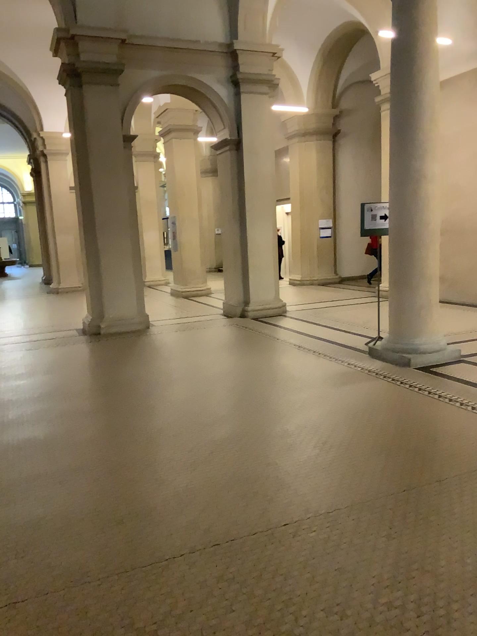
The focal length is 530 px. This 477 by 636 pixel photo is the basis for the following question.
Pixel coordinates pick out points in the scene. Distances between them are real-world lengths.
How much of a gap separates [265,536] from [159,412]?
6.82 feet

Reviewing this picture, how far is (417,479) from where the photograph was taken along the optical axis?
318 cm

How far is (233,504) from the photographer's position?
2.99 meters

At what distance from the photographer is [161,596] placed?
7.42ft

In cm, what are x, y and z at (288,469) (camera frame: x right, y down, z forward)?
(33, 102, 339)

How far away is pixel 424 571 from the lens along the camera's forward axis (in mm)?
2340

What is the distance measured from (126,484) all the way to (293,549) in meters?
1.22

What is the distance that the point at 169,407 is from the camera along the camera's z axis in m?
4.67

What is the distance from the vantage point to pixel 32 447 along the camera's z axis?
3.95 meters

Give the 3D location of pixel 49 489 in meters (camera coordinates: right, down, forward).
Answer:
(-1.17, 1.11, 3.30)

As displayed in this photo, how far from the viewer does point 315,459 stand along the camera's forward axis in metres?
3.52

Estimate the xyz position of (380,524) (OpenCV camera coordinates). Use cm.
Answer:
(74, 110, 272)

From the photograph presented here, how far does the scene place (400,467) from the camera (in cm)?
335

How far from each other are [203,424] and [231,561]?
180cm

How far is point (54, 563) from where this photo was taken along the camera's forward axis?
8.31 ft
